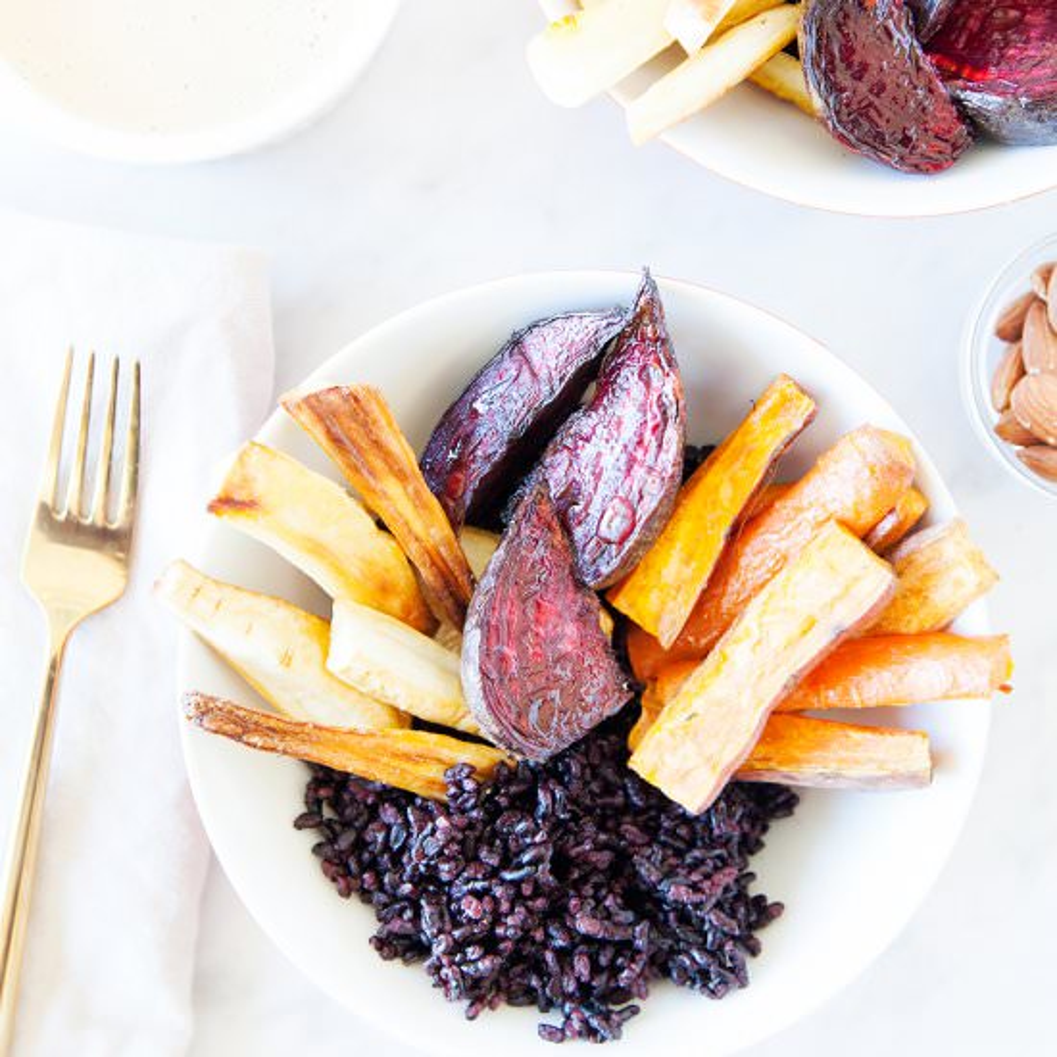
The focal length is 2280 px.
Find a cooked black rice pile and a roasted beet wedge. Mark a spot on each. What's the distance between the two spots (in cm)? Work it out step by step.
Cooked black rice pile: pixel (552, 883), depth ≈ 46.8 cm
Roasted beet wedge: pixel (621, 450), depth ≈ 46.8 cm
Difference across the image ≈ 9.0 cm
Depth difference = 46.8 − 46.8 = 0.0 cm
Straight-line distance = √(difference across the image² + depth difference²) = √(9.0² + 0.0²) = 9.0 cm
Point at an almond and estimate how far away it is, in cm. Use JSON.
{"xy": [1006, 375], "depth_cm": 53.8}
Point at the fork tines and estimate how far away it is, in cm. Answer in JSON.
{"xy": [104, 450], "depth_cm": 52.6}
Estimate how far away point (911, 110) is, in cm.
47.4
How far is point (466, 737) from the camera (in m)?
0.490
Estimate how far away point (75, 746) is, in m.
0.528
